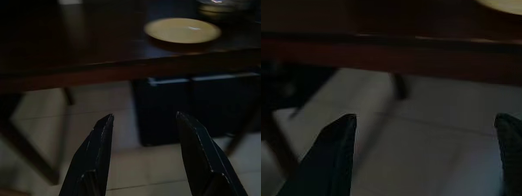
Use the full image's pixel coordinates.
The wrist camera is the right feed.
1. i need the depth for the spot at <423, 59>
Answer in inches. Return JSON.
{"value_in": 17.9}
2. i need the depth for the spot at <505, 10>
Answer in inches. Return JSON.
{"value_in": 15.5}
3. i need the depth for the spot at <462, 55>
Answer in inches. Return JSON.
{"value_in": 16.6}
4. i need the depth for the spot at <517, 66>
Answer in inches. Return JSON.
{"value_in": 15.7}
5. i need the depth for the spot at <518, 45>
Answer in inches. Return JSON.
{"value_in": 14.8}
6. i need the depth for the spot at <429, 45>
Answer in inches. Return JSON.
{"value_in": 16.9}
